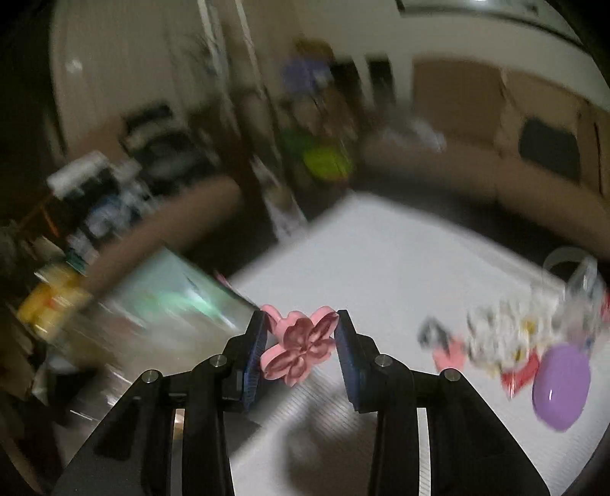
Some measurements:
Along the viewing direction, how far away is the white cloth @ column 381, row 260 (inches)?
14.9 inches.
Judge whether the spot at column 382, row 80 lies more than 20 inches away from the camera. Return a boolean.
True
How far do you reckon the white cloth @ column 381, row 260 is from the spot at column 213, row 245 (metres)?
0.661 metres.
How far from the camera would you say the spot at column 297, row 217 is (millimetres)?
1250 millimetres.
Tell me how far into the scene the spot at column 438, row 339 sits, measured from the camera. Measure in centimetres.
24.6 centimetres.
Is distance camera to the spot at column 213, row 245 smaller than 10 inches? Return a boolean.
False
